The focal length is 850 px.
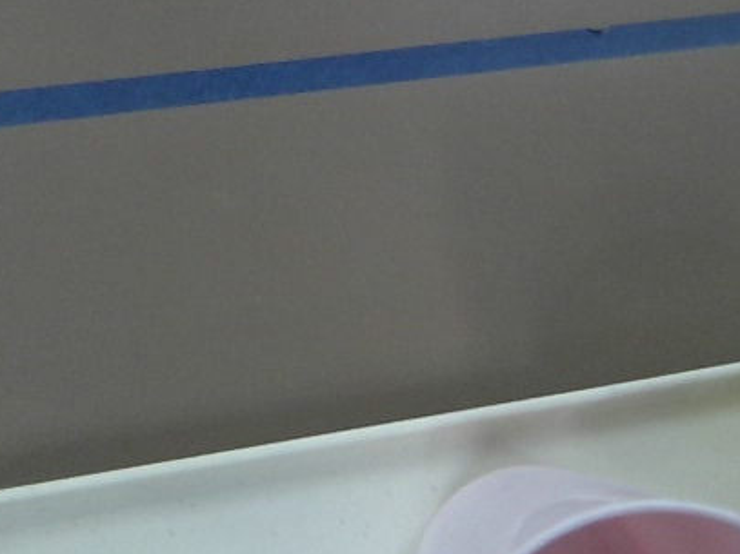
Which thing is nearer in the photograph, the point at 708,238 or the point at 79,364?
the point at 79,364

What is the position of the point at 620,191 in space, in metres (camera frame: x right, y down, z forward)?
(0.071, -0.024, 0.237)

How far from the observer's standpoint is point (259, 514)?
8.50 inches

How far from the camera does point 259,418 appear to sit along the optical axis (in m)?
0.220

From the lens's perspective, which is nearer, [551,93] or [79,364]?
[79,364]

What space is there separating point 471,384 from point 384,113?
0.078 meters

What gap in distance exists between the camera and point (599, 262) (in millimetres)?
234

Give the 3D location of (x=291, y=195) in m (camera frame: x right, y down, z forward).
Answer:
(-0.021, -0.022, 0.228)

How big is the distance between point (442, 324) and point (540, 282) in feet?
0.097

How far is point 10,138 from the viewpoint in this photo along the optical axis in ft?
0.729

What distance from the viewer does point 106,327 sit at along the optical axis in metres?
0.219

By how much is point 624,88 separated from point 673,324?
0.068m

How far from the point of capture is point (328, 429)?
0.222 meters

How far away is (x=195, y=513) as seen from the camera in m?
0.215

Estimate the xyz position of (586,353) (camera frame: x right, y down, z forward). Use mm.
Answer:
(59, 21, 231)

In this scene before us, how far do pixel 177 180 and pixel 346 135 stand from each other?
0.156ft

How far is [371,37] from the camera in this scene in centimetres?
23.5

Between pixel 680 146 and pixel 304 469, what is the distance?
5.44 inches

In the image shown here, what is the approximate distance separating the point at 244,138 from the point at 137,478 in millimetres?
92

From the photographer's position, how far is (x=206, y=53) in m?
0.230
